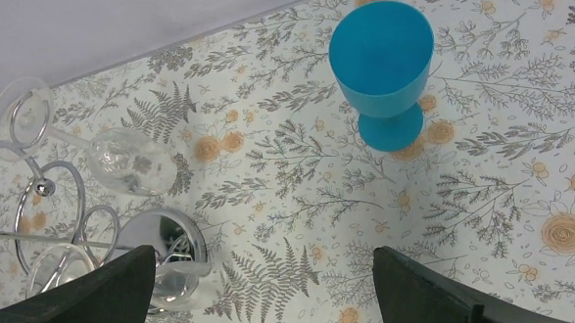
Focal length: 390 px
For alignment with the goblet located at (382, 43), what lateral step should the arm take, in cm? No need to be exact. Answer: 10 cm right
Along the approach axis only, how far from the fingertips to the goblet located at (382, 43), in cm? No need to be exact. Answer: 24 cm
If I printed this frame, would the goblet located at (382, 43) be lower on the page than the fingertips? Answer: no
